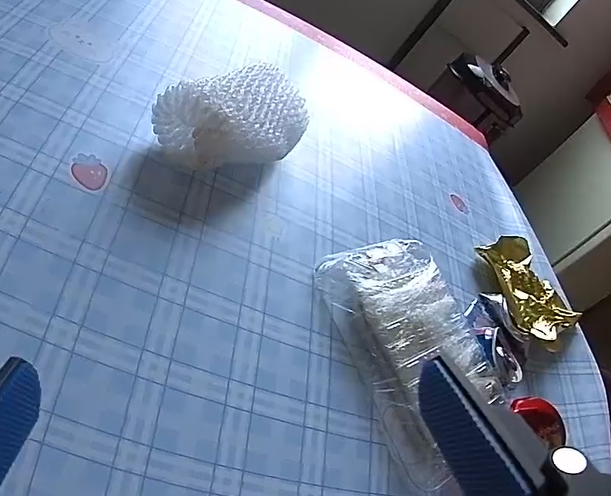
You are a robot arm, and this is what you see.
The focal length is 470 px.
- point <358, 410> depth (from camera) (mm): 296
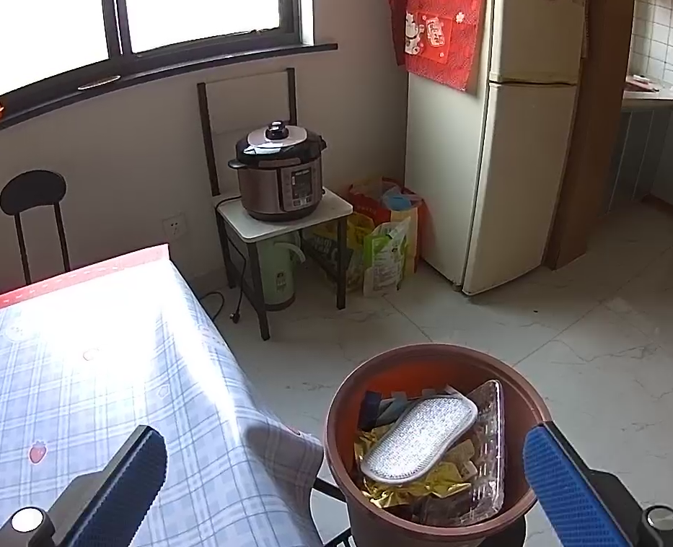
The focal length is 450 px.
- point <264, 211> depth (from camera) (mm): 1378
